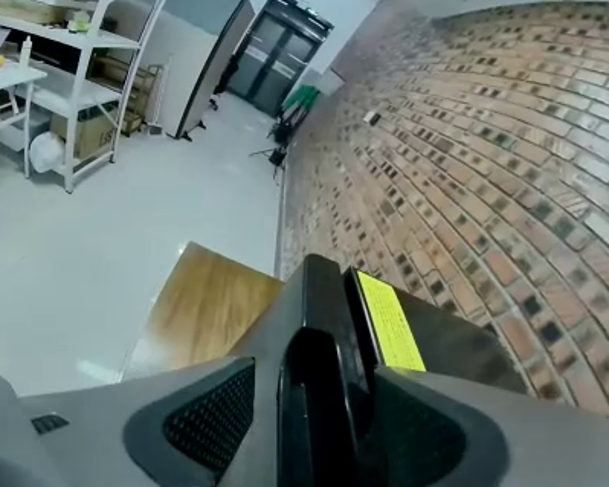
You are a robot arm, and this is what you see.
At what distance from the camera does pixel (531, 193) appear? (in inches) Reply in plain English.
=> Pixel (531, 193) sits 17.9 inches from the camera.
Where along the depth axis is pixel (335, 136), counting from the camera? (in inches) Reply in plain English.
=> In this image, the depth of pixel (335, 136) is roughly 84.2 inches.
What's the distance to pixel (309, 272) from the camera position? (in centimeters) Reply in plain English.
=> From the lens, pixel (309, 272) is about 13.9 centimeters away.
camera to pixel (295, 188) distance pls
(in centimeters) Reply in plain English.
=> In camera coordinates, pixel (295, 188) has a depth of 260.1 centimeters.
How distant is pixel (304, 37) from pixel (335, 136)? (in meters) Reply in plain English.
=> A straight line from pixel (335, 136) to pixel (304, 37) would be 4.045 meters long.
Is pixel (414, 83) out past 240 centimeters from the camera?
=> no
